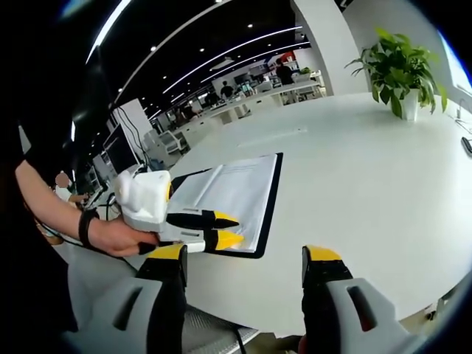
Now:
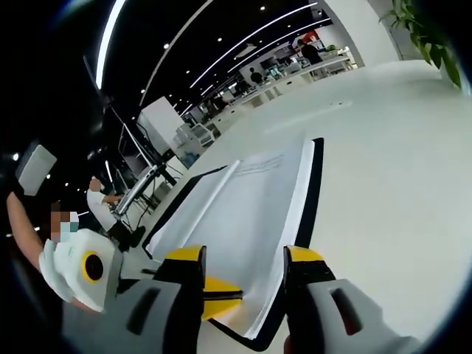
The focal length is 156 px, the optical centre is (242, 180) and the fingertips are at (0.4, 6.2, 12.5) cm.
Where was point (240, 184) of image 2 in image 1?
[228, 179]
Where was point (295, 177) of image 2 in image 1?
[268, 177]
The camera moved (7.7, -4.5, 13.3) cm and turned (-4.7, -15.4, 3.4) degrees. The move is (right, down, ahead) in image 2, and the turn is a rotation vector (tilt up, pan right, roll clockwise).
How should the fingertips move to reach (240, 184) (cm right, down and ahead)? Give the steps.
Same point in image 1: (228, 179)
Lens distortion: small
Corrected for the turn = (228, 179) rotated by (4.7, 15.4, -3.4) degrees = (270, 166)
Disparity in x = 270 - 240 = 30 px
Pixels from centre = 270 - 242 = 28 px
Depth = (focal length * move right - pixels from centre * move ahead) / disparity = (156 * 7.7 - 28 * 13.3) / 30 = (1201.2 - 372.4) / 30 = 828.8 / 30 = 27.6 cm
Right of the camera = (x - centre x) * depth / focal length = (240 - 242) * 27.6 / 156 = -0.4 cm
Down from the camera = (y - centre y) * depth / focal length = (184 - 180) * 27.6 / 156 = 0.7 cm
From the fingertips = (right, down, depth) - fingertips = (-0.4, 0.7, 27.6) - (0.4, 6.2, 12.5) = (-0.8, -5.5, 15.1) cm
Is that point where the fingertips would close? no
